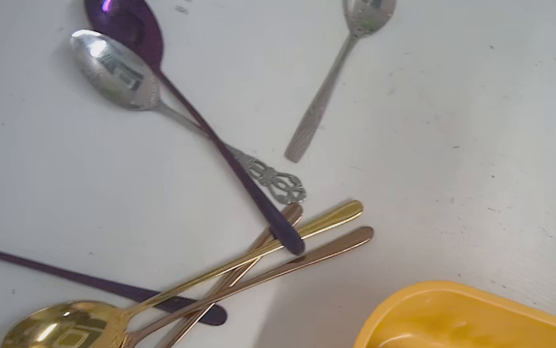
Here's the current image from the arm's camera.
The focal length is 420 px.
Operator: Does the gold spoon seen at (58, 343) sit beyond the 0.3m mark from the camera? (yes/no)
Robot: no
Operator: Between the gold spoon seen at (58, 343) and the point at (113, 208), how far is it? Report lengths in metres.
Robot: 0.081m
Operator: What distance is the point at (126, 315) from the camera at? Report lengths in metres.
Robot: 0.242m
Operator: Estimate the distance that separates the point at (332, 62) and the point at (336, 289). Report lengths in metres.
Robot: 0.167m
